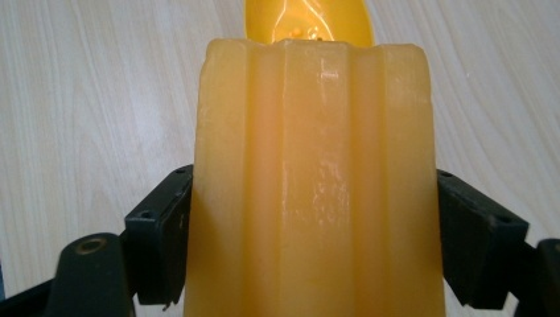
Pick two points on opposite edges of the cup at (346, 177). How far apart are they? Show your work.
True span ≈ 6.7 cm
Edges: (193, 177), (435, 177)
Span in pixels = 435 - 193 = 242 px
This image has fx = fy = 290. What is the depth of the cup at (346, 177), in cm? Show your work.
Distance = focal length · true span / span in pixels = 290 · 6.7 / 242 = 8.0 cm
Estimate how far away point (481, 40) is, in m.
0.242
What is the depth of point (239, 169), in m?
0.079
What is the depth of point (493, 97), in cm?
23.2
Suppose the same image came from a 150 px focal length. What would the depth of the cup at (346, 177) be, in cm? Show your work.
Distance = focal length · true span / span in pixels = 150 · 6.7 / 242 = 4.2 cm
